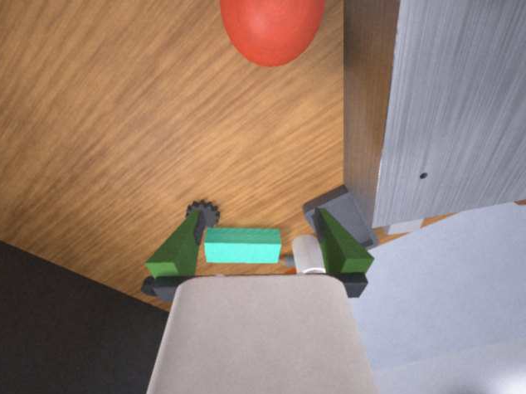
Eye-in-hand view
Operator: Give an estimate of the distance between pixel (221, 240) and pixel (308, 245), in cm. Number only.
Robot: 12.4
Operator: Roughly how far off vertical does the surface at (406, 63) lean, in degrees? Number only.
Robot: 90
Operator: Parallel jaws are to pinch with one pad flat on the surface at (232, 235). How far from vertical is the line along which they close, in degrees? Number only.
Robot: 90
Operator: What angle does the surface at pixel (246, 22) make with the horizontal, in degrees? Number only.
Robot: 36
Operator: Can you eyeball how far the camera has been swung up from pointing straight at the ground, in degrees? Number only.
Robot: 37
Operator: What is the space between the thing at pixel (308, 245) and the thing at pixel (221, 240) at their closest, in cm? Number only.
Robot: 2.4
